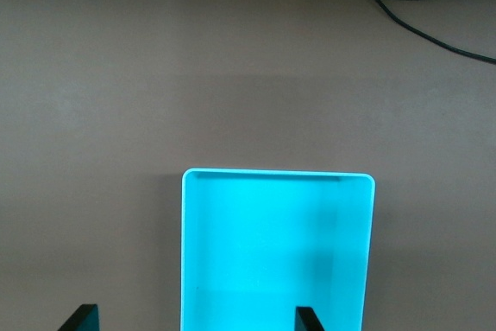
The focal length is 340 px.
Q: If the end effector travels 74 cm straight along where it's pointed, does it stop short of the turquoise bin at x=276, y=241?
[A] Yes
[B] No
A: B
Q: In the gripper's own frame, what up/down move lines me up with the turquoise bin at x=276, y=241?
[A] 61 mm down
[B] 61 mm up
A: A
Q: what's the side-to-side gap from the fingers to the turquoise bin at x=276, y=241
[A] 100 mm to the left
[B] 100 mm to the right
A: B
